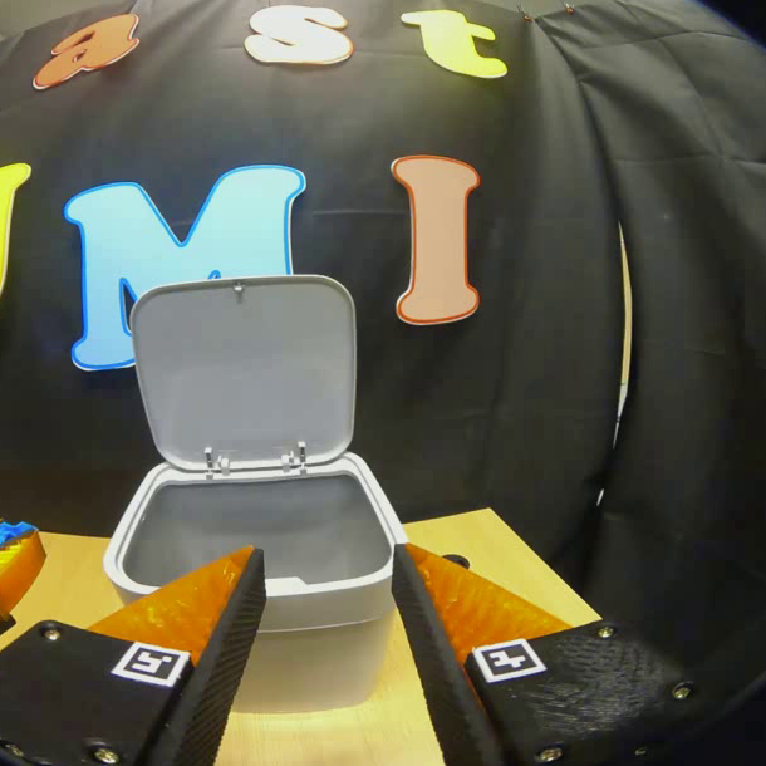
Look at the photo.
I'd like to know the width of the lid at (241, 339).
Approximately 19.0 centimeters
Using depth, how far is the white plastic desktop bin at (258, 484) from the lid at (241, 339)?
Approximately 15.9 centimeters
Give me the range from the camera to the lid at (241, 339).
Approximately 32.6 centimeters
